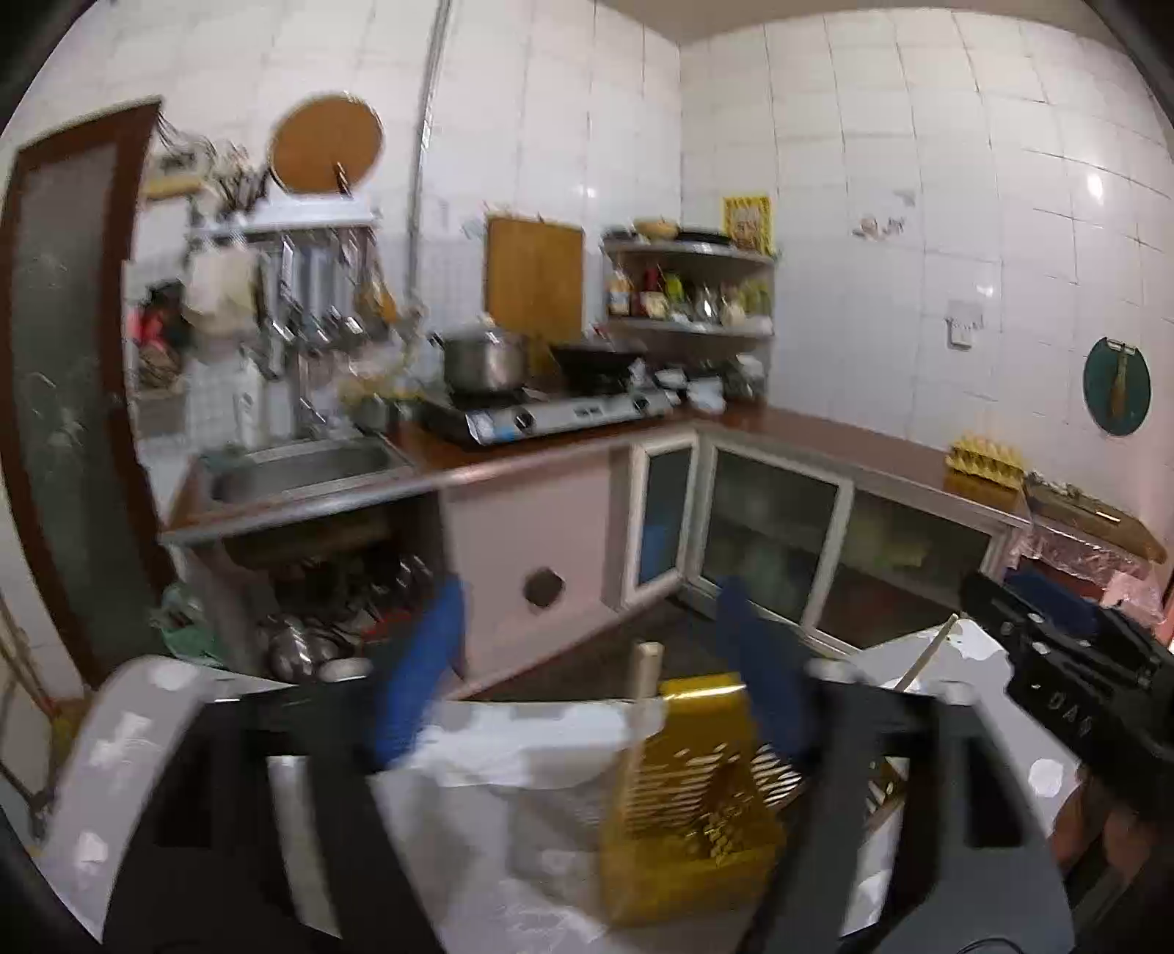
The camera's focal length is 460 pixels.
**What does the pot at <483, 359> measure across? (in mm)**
228 mm

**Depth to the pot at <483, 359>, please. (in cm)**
113.1 cm

